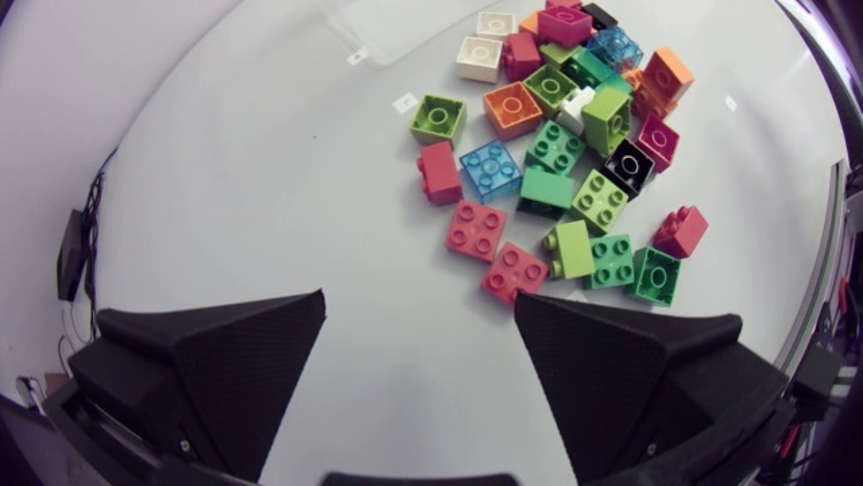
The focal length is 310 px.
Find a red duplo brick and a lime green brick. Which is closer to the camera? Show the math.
Red duplo brick: pixel (436, 162), depth ≈ 18.7 cm
Lime green brick: pixel (568, 240), depth ≈ 15.9 cm
Depths: 15.9 < 18.7
Answer: lime green brick
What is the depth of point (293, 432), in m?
0.195
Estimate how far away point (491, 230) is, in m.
0.183
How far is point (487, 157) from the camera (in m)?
0.191
